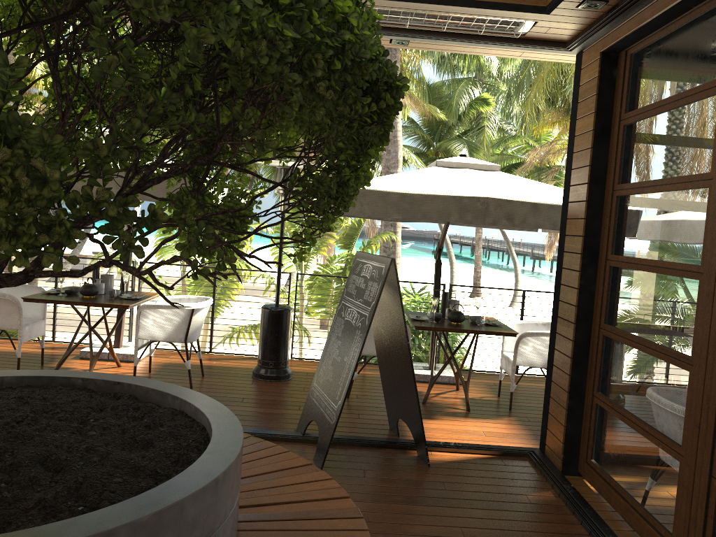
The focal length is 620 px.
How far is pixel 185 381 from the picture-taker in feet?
19.1

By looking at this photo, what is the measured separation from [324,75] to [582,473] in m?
3.77

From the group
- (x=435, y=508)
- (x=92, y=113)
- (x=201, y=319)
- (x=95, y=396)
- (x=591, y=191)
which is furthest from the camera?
(x=201, y=319)

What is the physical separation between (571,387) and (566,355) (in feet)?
0.73

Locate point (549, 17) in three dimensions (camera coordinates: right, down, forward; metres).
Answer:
(1.20, -1.50, 3.89)

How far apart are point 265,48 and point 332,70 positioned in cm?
30

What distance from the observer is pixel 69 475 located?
1.76 m

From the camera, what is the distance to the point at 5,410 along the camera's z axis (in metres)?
2.20

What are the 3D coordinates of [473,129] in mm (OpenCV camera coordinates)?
(6195, -6796, 33188)

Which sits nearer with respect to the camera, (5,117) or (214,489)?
(5,117)

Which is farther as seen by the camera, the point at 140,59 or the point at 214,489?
the point at 140,59

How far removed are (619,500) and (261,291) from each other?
2744cm

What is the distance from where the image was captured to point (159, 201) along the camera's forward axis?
9.66 feet

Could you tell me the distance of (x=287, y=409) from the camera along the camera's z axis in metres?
5.21

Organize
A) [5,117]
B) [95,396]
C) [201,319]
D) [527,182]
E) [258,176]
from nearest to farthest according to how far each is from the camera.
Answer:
1. [5,117]
2. [258,176]
3. [95,396]
4. [527,182]
5. [201,319]

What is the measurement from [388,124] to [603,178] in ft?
10.0

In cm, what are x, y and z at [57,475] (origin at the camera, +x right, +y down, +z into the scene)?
(-86, 62, 177)

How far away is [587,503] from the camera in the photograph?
3.73m

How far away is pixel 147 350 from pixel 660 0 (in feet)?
18.6

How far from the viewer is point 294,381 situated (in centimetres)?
612

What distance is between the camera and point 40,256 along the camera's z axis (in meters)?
1.78

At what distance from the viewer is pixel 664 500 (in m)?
3.17

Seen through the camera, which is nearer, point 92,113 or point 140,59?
point 140,59
